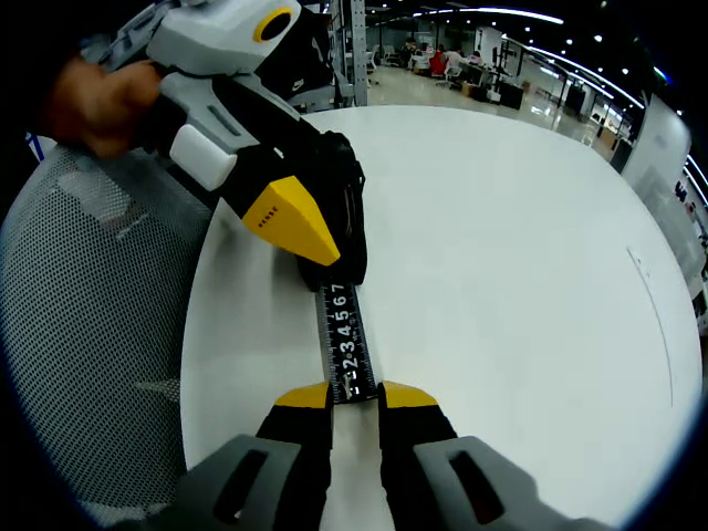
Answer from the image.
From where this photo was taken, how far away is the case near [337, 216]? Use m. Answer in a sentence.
In camera coordinates, the case near [337, 216] has a depth of 0.12 metres.
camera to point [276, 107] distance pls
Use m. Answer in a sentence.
In camera coordinates, point [276, 107] has a depth of 0.13 metres.
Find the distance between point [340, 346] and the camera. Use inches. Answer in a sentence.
Point [340, 346] appears at a camera distance of 5 inches.
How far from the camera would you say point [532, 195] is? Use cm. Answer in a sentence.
Point [532, 195] lies at roughly 22 centimetres from the camera.
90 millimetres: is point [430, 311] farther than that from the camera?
Yes.
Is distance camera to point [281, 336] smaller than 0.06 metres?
No.
